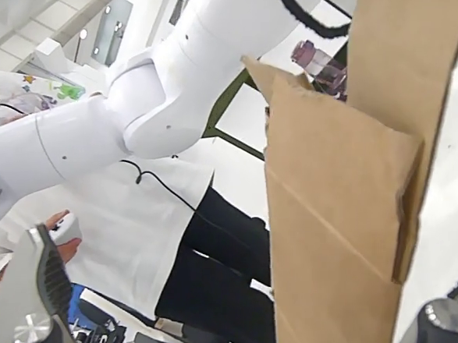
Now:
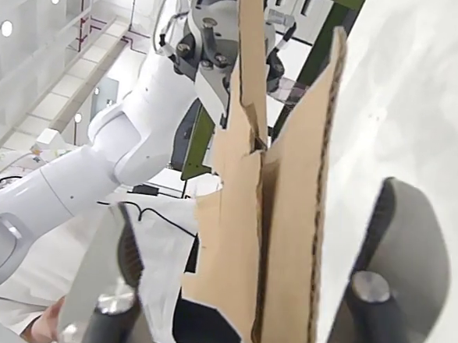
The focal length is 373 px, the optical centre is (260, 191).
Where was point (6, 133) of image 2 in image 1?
[5, 34]
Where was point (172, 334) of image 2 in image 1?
[154, 308]
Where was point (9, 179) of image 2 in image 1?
out of view
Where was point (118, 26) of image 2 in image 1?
out of view
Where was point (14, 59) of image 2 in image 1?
out of view
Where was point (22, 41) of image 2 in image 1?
out of view
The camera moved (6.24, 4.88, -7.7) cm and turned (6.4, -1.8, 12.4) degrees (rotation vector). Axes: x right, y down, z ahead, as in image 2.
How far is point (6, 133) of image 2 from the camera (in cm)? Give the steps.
In image 1: (5, 34)
Lens distortion: too large to triangulate
Depth ≈ 530.4 cm
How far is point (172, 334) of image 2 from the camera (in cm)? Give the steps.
In image 1: (154, 308)
Lens distortion: small
Without the rotation = (154, 308) rotated by (-6.4, 1.8, -12.4) degrees = (195, 374)
Disparity in y = 374 - 334 = 40 px
Pixels from centre = 374 - 191 = 183 px
Depth = (focal length · move down - pixels from centre · move ahead) / disparity = (373 · 4.88 - 183 · (-7.7)) / 40 = (1820.24 - (-1409.1)) / 40 = 3229.34 / 40 = 80.7 cm
